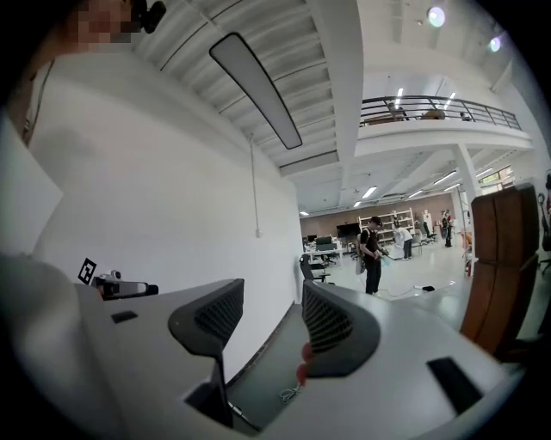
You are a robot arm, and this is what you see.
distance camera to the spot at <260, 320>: 1156 millimetres
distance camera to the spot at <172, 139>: 645 millimetres
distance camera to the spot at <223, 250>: 953 millimetres
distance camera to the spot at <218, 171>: 1024 millimetres
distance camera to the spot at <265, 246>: 1547 millimetres
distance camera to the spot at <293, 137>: 1182 millimetres
